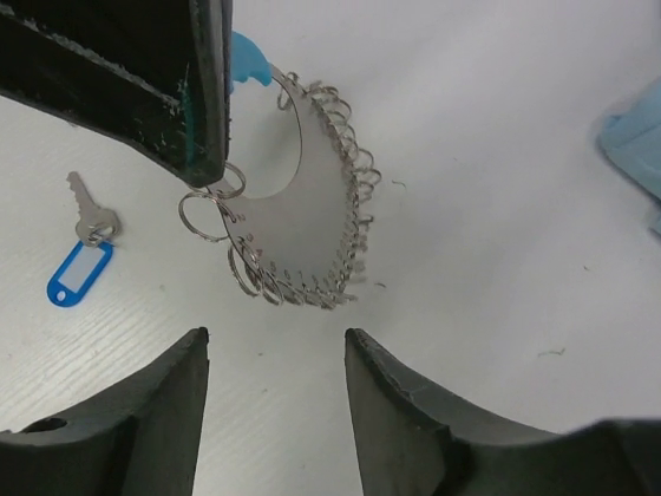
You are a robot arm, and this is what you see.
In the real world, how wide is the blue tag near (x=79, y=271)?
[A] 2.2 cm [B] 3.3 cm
A
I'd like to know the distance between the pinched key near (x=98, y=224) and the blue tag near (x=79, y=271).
3.0 cm
